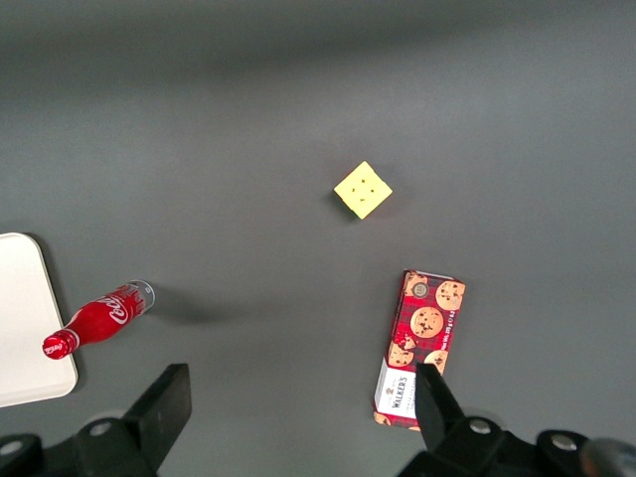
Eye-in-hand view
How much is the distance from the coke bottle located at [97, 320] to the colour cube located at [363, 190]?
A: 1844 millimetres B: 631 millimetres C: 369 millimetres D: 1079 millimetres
C: 369 millimetres
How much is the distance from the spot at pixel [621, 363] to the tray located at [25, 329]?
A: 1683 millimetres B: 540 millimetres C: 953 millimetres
C: 953 millimetres
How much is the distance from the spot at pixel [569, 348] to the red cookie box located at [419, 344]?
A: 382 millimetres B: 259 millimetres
B: 259 millimetres
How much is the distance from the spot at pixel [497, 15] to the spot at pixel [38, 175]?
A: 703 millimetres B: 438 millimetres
A: 703 millimetres
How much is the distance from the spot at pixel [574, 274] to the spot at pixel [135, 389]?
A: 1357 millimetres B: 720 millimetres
B: 720 millimetres
